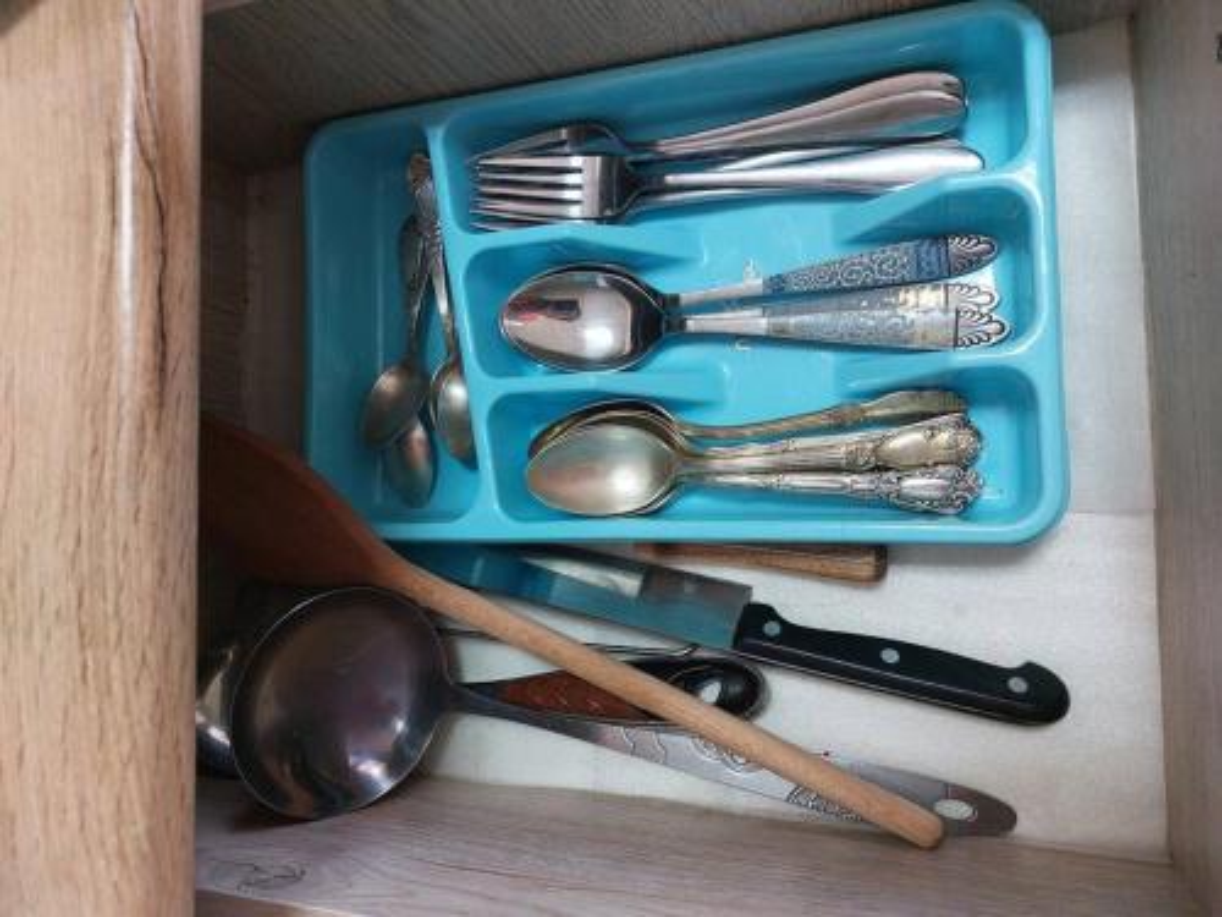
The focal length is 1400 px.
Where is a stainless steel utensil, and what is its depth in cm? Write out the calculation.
Position in the image: (394, 698)
Edges: (240, 690), (1010, 815)
Span in pixels = √((1010 - 240)² + (815 - 690)²) = 780 px
Real span ≈ 29.9 cm
Depth = focal length × real span / span in pixels = 1400 × 29.9 / 780 = 53.7 cm
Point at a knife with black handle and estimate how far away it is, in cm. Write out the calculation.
Position in the image: (746, 627)
Edges: (399, 548), (1064, 705)
Span in pixels = √((1064 - 399)² + (705 - 548)²) = 683 px
Real span ≈ 26.5 cm
Depth = focal length × real span / span in pixels = 1400 × 26.5 / 683 = 54.3 cm
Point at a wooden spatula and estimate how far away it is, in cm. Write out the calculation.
Position in the image: (348, 551)
Edges: (201, 470), (934, 837)
Span in pixels = √((934 - 201)² + (837 - 470)²) = 820 px
Real span ≈ 31.7 cm
Depth = focal length × real span / span in pixels = 1400 × 31.7 / 820 = 54.1 cm
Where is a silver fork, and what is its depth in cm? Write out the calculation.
Position in the image: (629, 187)
Edges: (477, 191), (981, 162)
Span in pixels = √((981 - 477)² + (191 - 162)²) = 505 px
Real span ≈ 19.6 cm
Depth = focal length × real span / span in pixels = 1400 × 19.6 / 505 = 54.3 cm
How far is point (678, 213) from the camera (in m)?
0.561
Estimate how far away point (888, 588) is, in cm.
53.5
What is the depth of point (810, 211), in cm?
54.4
